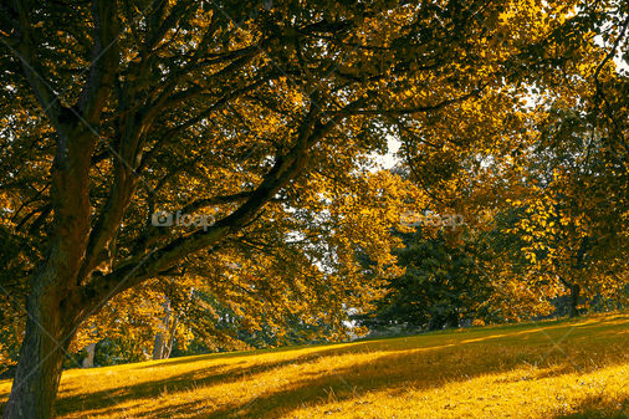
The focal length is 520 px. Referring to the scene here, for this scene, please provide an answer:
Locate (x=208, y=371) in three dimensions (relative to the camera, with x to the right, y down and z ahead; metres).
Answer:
(-4.15, 6.68, 22.15)

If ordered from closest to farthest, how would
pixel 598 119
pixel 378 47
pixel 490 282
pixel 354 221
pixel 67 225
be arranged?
pixel 598 119
pixel 378 47
pixel 67 225
pixel 354 221
pixel 490 282

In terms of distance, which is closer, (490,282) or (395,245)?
(395,245)

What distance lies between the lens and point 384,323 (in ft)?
140

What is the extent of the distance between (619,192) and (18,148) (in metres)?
14.1

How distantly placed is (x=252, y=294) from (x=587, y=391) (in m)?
12.1

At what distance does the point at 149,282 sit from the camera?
18.7 meters

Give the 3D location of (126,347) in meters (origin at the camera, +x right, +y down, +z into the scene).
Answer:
(-13.58, 10.45, 41.64)

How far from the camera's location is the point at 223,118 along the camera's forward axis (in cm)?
1550

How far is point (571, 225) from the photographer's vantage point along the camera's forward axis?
294 inches

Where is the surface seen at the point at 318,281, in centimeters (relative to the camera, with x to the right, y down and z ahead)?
(25, 233, 1682)

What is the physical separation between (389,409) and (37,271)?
8.01 m

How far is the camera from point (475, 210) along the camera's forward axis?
12842 mm

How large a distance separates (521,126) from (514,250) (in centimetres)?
2226

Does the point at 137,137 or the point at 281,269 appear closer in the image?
the point at 137,137

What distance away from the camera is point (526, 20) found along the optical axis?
376 inches

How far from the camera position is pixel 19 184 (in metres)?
15.9

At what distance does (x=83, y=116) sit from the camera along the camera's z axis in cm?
1146

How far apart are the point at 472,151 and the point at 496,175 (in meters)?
1.33

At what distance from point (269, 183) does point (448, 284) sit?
27.1 metres

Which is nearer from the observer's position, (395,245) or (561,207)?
(561,207)

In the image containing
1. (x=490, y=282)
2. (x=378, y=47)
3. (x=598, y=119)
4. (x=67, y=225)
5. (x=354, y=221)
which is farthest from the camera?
(x=490, y=282)

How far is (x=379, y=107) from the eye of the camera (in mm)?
10735
